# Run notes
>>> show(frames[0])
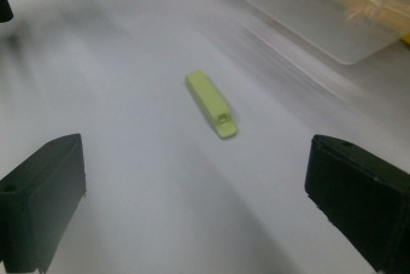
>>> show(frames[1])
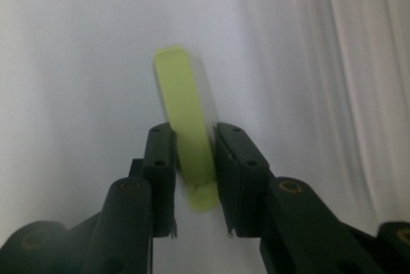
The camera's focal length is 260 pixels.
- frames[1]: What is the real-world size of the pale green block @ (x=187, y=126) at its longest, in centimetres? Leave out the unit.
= 6.5
